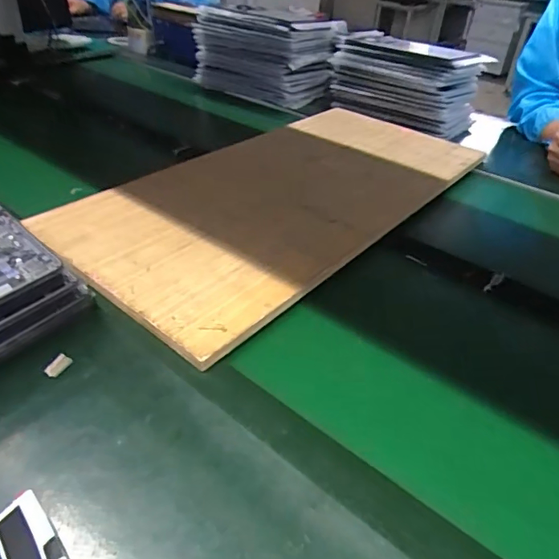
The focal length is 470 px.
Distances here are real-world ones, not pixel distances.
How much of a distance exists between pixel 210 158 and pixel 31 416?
520mm

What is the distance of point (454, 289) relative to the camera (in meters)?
0.588

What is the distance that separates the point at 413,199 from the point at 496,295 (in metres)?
0.202

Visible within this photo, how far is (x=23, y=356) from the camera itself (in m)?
0.438

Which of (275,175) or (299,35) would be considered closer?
(275,175)

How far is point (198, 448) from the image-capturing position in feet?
1.245

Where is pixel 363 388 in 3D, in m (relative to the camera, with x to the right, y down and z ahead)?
(0.078, 0.101, 0.447)

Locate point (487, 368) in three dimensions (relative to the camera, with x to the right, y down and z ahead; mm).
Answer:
(253, 107, 581)

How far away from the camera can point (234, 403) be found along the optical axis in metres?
0.416

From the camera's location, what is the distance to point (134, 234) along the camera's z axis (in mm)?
592

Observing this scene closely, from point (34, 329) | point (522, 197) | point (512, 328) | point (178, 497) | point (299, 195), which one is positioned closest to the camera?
point (178, 497)

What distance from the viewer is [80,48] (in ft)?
4.487

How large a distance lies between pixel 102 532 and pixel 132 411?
93 millimetres

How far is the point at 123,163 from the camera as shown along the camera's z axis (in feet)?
3.130

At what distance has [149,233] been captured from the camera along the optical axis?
597mm

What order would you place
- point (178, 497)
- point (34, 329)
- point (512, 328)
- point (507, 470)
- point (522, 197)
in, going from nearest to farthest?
point (178, 497), point (507, 470), point (34, 329), point (512, 328), point (522, 197)

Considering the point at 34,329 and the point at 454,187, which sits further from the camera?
the point at 454,187

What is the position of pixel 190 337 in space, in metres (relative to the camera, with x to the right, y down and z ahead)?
(-0.086, 0.056, 0.459)

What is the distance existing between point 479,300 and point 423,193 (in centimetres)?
22.0

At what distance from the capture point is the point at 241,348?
1.533 feet

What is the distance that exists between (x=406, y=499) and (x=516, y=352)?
0.957 feet

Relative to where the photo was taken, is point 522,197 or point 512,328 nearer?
point 512,328

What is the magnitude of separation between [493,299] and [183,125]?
0.784 meters
